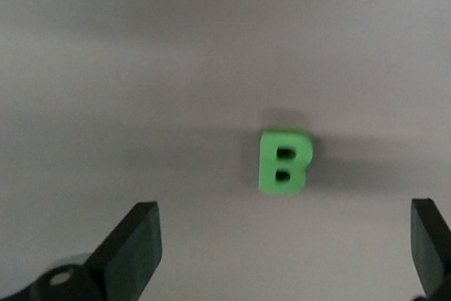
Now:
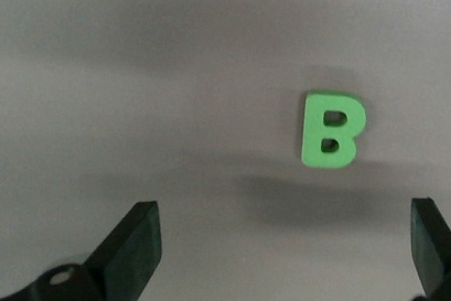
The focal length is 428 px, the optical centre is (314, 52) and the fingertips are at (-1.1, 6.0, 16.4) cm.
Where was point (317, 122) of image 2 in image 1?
[270, 158]
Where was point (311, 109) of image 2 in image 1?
[265, 147]
